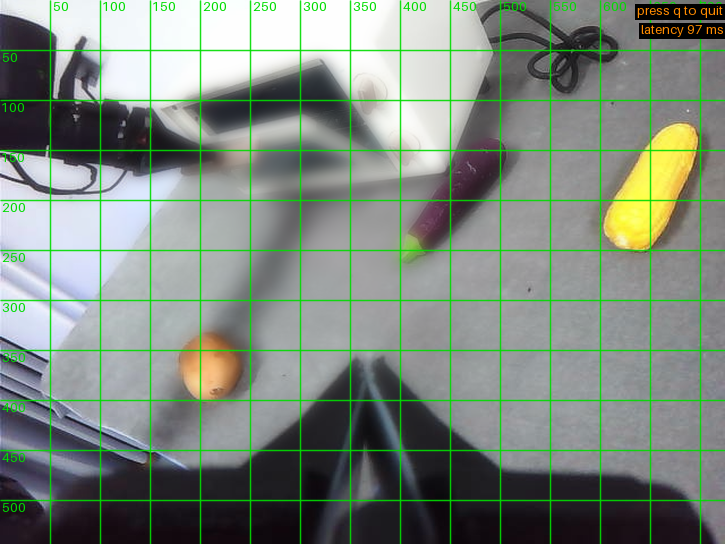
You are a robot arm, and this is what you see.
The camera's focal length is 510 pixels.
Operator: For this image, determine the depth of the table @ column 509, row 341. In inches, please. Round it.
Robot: 17 inches.
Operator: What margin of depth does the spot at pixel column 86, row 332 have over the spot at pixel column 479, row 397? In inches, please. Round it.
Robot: 17 inches.
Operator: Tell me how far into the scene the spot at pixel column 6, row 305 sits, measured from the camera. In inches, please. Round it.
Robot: 54 inches.
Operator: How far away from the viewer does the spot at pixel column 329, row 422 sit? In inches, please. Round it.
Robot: 4 inches.
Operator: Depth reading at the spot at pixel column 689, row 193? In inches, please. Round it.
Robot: 17 inches.
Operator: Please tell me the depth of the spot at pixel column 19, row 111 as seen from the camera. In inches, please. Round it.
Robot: 17 inches.
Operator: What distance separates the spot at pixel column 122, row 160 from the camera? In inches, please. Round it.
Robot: 20 inches.
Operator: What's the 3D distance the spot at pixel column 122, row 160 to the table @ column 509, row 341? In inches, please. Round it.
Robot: 16 inches.
